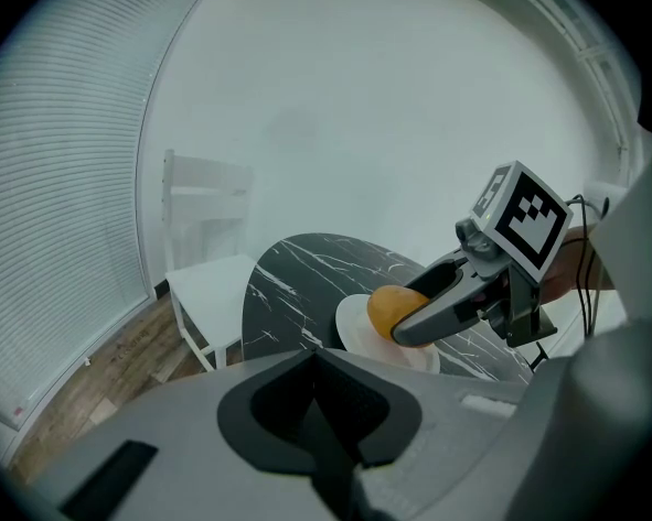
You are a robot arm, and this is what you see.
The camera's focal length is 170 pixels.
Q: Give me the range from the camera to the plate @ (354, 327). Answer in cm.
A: 19.6 cm.
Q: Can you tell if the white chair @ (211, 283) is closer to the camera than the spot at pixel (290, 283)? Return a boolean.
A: False
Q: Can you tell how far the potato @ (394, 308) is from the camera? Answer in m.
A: 0.166 m.
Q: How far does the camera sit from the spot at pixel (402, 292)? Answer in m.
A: 0.178 m.
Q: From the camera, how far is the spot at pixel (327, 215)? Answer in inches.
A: 28.8 in.
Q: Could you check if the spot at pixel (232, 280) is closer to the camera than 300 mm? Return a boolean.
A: False
